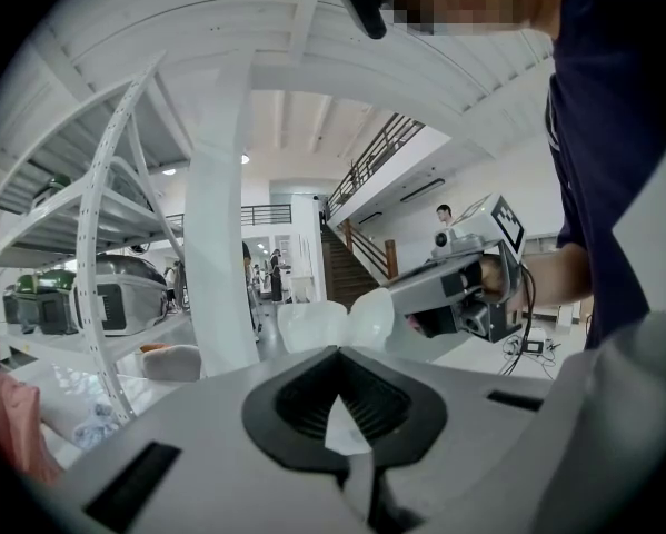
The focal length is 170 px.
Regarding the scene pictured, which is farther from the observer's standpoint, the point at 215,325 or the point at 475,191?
the point at 475,191

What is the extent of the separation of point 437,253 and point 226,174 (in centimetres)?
84.5

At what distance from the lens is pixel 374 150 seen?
11.140 ft

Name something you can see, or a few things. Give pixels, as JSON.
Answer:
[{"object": "tissue", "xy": [317, 323]}]

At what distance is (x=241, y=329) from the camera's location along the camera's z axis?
0.64 metres

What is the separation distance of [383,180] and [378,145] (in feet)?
3.02

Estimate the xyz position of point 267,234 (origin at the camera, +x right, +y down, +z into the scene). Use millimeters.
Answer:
(-2366, -1184, 5778)

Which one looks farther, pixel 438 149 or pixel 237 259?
pixel 438 149

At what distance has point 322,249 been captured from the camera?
2851mm

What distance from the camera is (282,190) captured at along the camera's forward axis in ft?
19.32

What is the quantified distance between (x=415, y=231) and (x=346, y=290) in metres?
2.30

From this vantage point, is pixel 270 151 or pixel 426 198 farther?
pixel 270 151

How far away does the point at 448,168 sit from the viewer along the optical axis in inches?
105.90

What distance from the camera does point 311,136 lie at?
500.2 cm

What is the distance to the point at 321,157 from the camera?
6.01m

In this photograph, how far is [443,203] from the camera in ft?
10.10

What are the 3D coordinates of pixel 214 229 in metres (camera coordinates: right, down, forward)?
(-0.499, -0.156, 0.613)

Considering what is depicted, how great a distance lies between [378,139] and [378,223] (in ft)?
8.07
